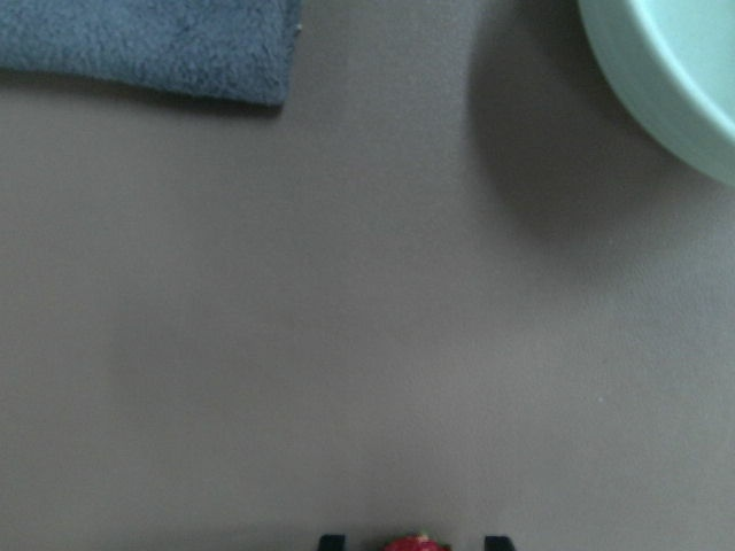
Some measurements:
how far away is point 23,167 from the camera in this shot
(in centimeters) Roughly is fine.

Approximately 15 centimeters.

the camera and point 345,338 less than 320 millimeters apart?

Yes.

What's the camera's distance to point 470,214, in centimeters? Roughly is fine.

Approximately 16 centimeters.

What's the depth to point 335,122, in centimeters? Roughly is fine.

Approximately 15 centimeters.

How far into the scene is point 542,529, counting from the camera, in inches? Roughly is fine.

Approximately 6 inches.

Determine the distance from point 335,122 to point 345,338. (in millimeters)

Approximately 63 millimeters.

